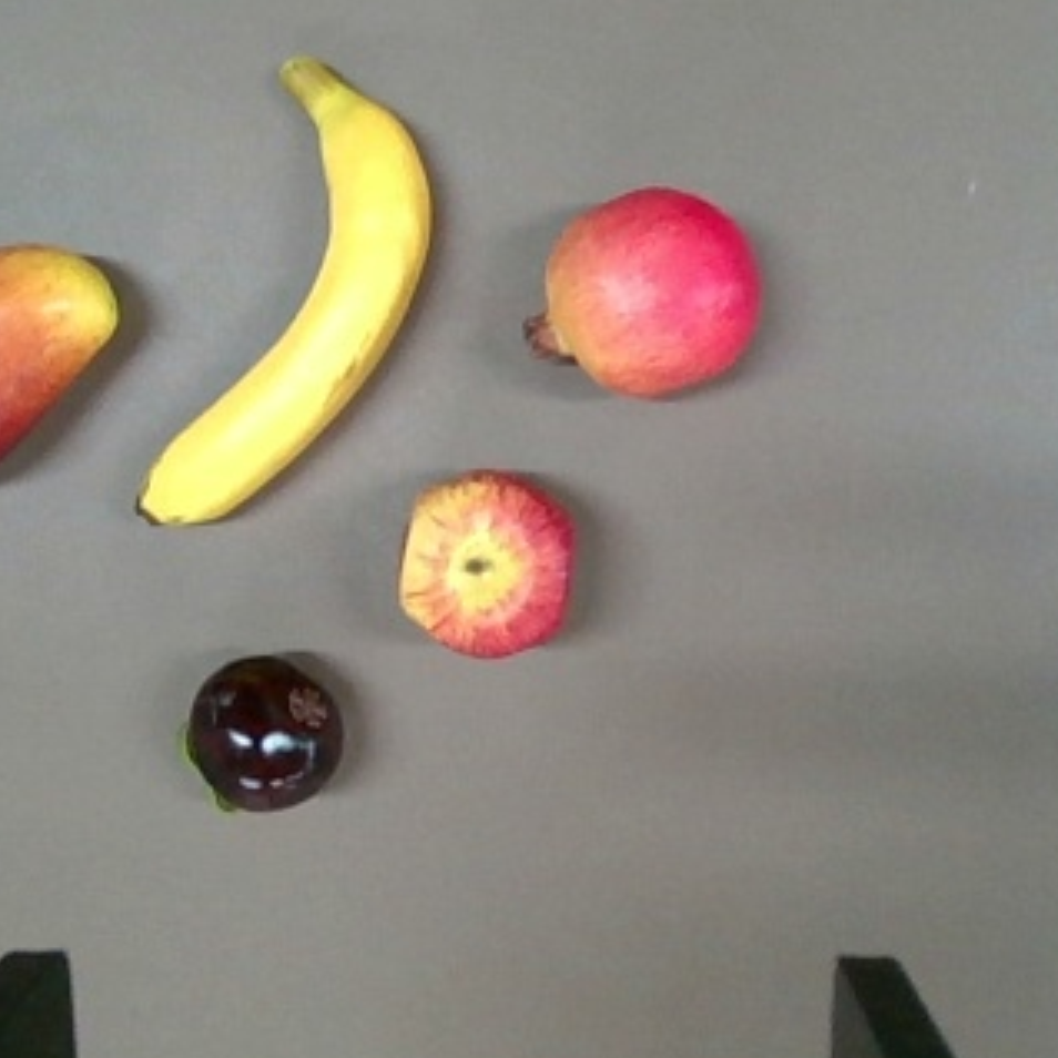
* **the dark round fruit span across (m):** 0.06
* **the banana depth (m):** 0.49
* **the banana at column 267, row 420 to the dark round fruit at column 267, row 723 straight line (m):** 0.11
